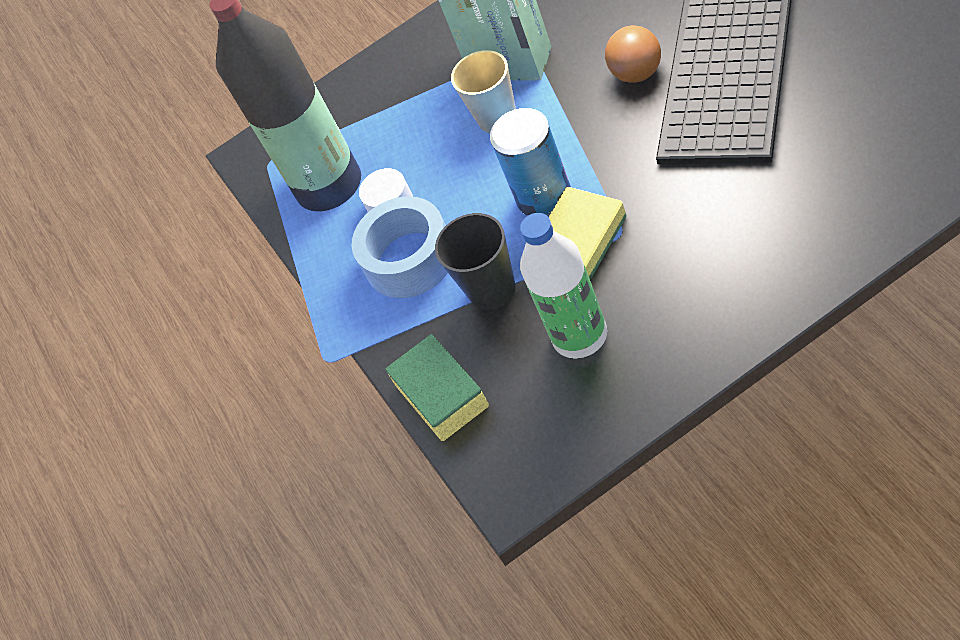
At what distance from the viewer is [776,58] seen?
63.62 inches

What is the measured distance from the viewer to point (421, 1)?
2.978 metres

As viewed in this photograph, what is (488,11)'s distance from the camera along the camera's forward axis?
5.366 ft

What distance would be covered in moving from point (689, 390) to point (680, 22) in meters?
0.512

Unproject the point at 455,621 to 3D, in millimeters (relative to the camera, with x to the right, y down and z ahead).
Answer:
(-38, 468, 2159)

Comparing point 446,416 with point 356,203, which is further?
point 356,203

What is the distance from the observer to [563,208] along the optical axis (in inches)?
61.44

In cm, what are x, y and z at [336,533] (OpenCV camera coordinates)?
(-23.8, 35.4, 230.6)

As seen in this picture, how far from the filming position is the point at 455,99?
5.713 ft

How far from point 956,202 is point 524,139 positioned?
1.507 feet

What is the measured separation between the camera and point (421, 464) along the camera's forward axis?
7.660 feet

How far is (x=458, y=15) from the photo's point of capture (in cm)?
165.4

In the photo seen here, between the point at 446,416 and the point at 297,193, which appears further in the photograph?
the point at 297,193

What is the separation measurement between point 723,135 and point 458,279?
1.149 ft

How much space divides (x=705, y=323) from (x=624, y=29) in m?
0.395

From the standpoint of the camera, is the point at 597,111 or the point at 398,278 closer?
the point at 398,278

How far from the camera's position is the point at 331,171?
5.423ft
